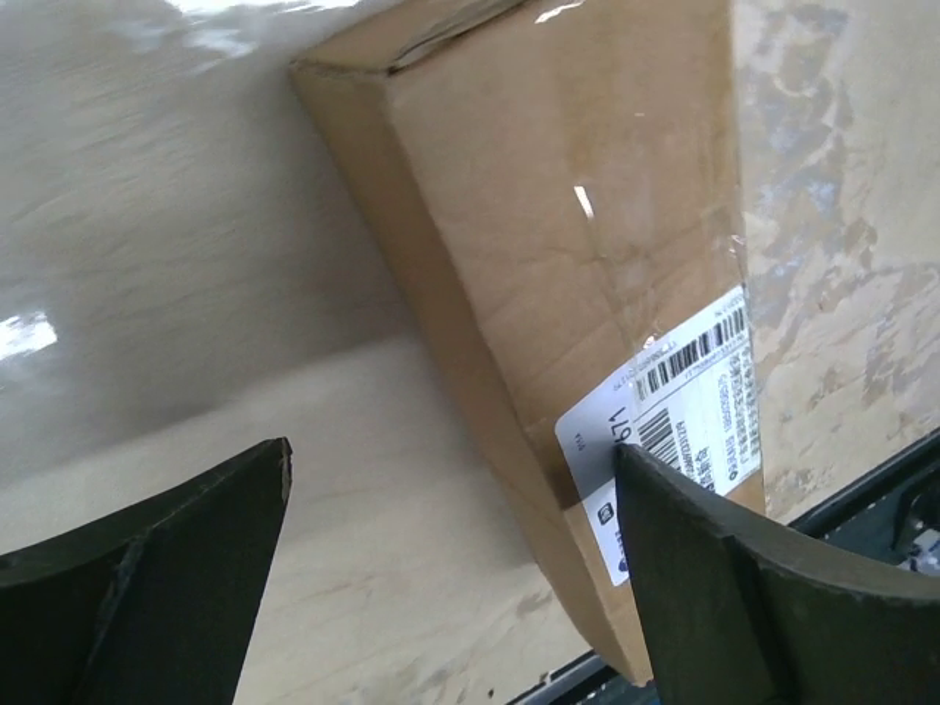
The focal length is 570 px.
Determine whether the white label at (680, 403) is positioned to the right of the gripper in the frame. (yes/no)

Yes

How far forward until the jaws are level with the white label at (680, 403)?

The white label at (680, 403) is 1.2 cm ahead.

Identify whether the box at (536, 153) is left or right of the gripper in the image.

The answer is right.

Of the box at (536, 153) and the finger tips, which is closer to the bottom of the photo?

The finger tips are closer to the bottom edge than the box at (536, 153).

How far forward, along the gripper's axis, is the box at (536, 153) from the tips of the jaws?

Something like 1.9 cm.

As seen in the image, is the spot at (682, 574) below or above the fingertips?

The spot at (682, 574) appears below the fingertips in the image.

